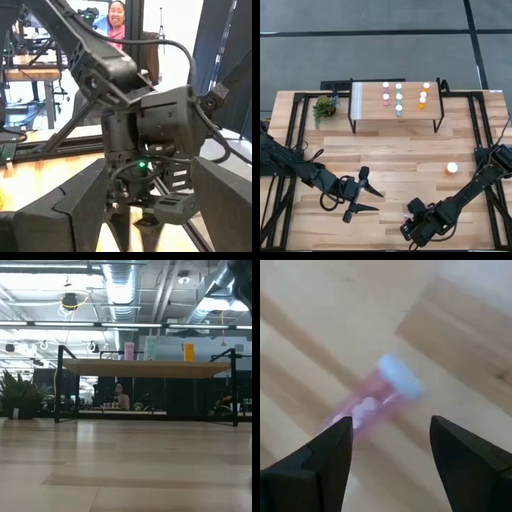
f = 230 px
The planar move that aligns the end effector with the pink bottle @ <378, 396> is 0.6 cm left and 0.3 cm up.
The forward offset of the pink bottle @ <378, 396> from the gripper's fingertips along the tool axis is 2.7 cm.
